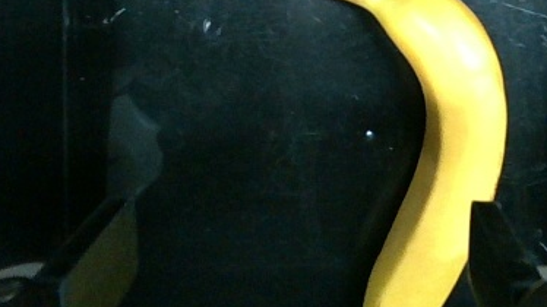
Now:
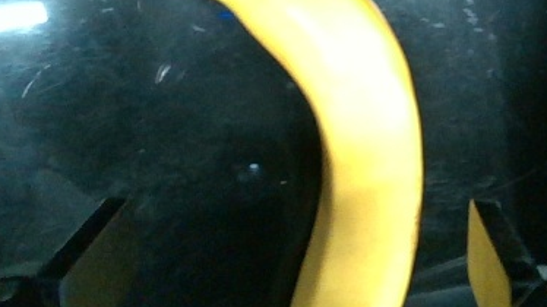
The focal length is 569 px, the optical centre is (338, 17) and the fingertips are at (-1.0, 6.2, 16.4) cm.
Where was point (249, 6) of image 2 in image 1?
[394, 19]
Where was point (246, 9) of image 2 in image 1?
[391, 20]
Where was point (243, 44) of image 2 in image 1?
[376, 43]
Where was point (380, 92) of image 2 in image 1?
[484, 94]
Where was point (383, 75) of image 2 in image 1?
[487, 82]
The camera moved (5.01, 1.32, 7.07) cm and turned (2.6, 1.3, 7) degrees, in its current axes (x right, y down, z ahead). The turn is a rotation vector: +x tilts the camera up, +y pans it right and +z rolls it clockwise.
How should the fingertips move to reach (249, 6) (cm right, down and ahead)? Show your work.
Match in image 1: (394, 19)
Lens distortion: small
With the camera's turn undone = (394, 19) rotated by (-2.6, -1.3, -7) degrees = (382, 39)
Shift in x = 382 - 249 = 133 px
Pixels from centre = 382 - 338 = 44 px
Depth = (focal length * move right - pixels from centre * move ahead) / shift = (569 * 5.01 - 44 * 7.07) / 133 = (2850.69 - 311.08) / 133 = 2539.61 / 133 = 19.1 cm
Right of the camera = (x - centre x) * depth / focal length = (249 - 338) * 19.1 / 569 = -3.0 cm
Down from the camera = (y - centre y) * depth / focal length = (6 - 17) * 19.1 / 569 = -0.4 cm
From the fingertips = (right, down, depth) - fingertips = (-3.0, -0.4, 19.1) - (-1.0, 6.2, 16.4) = (-2.0, -6.6, 2.7) cm
Is that point where the fingertips would close? no
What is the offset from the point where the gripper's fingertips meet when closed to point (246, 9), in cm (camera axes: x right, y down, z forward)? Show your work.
Match in image 1: (391, 20)
Lens distortion: small
With the camera's turn undone = (391, 20) rotated by (-2.6, -1.3, -7) degrees = (380, 40)
Shift in x = 380 - 246 = 134 px
Pixels from centre = 380 - 338 = 42 px
Depth = (focal length * move right - pixels from centre * move ahead) / shift = (569 * 5.01 - 42 * 7.07) / 134 = (2850.69 - 296.94) / 134 = 2553.75 / 134 = 19.1 cm
Right of the camera = (x - centre x) * depth / focal length = (246 - 338) * 19.1 / 569 = -3.1 cm
Down from the camera = (y - centre y) * depth / focal length = (9 - 17) * 19.1 / 569 = -0.3 cm
From the fingertips = (right, down, depth) - fingertips = (-3.1, -0.3, 19.1) - (-1.0, 6.2, 16.4) = (-2.1, -6.5, 2.7) cm
Is that point where the fingertips would close? no
